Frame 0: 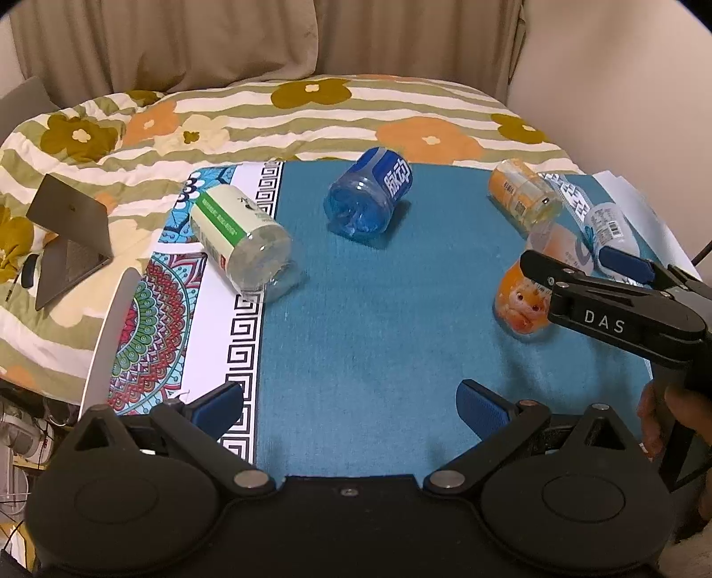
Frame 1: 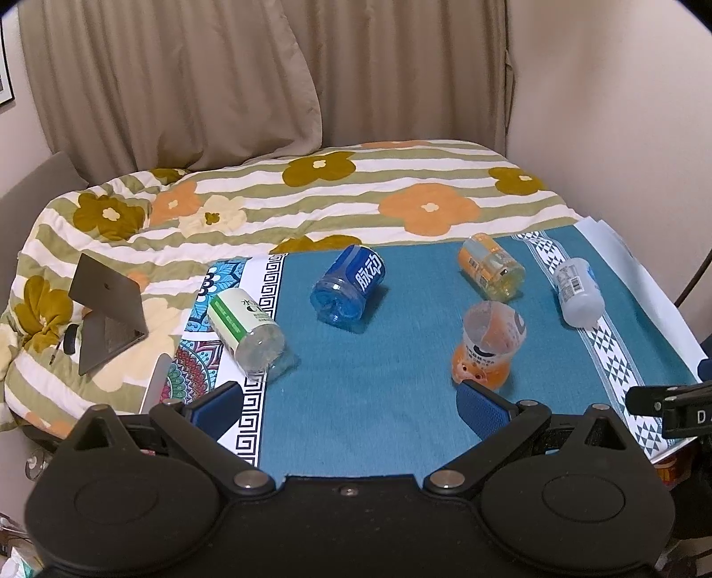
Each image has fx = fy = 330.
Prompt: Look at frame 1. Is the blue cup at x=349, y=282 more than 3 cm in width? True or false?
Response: True.

